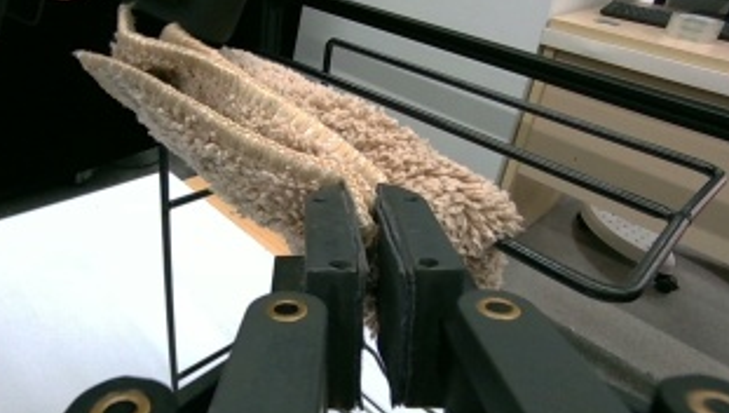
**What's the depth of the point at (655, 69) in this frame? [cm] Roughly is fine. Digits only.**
113

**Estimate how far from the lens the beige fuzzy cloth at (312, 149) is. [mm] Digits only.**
119

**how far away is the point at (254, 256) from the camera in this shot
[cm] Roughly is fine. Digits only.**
52

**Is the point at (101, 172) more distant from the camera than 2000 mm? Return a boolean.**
false

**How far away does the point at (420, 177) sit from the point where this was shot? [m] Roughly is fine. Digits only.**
0.11

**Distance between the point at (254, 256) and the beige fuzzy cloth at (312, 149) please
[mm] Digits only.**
418

